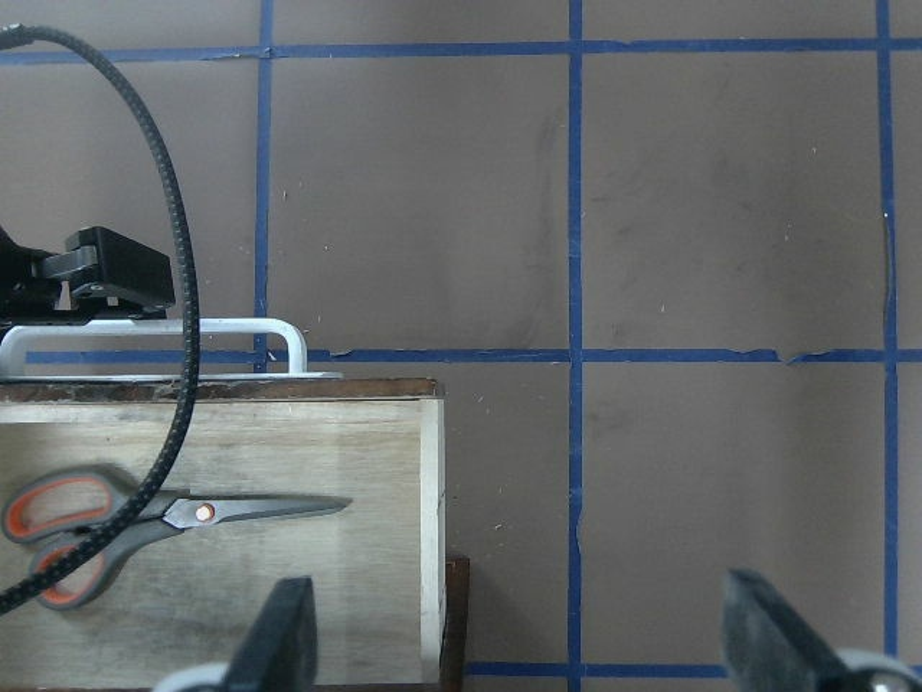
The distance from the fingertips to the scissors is 13.2 in.
